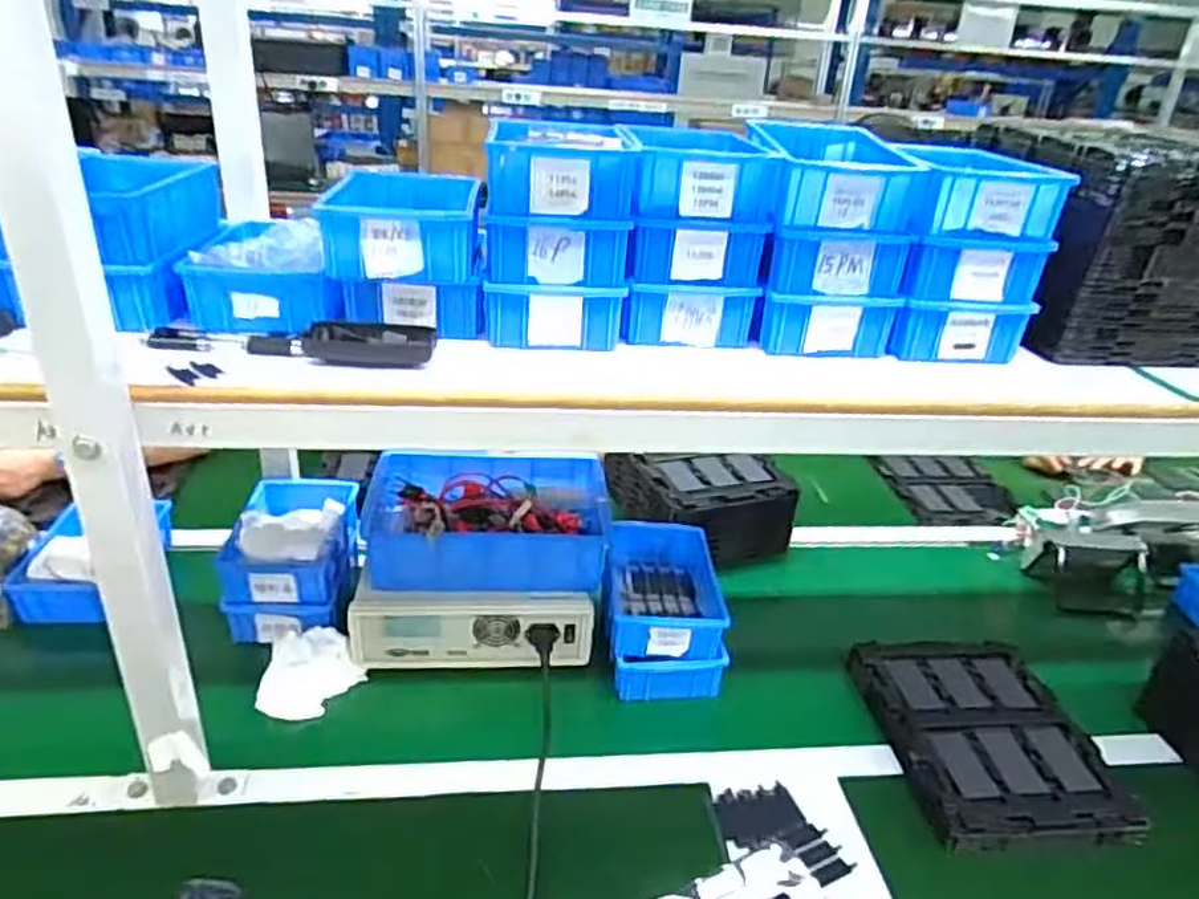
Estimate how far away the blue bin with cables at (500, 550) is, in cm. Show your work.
Endpoints: (360, 517), (611, 523)
Real size ≈ 33.6 cm
Apparent size = √((611 - 360)² + (523 - 517)²) = 251 px
Focal length ≈ 800 px
Distance from the camera = focal length · real size / apparent size = 800 · 33.6 / 251 = 107.1 cm
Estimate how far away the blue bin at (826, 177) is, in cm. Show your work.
Endpoints: (748, 123), (906, 232)
Real size ≈ 20.4 cm
Apparent size = √((906 - 748)² + (232 - 123)²) = 192 px
Distance from the camera = focal length · real size / apparent size = 800 · 20.4 / 192 = 85.0 cm
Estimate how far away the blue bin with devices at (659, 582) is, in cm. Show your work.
Endpoints: (667, 524), (667, 660)
Real size ≈ 17.9 cm
Apparent size = 660 - 524 = 136 px
Distance from the camera = focal length · real size / apparent size = 800 · 17.9 / 136 = 105.3 cm
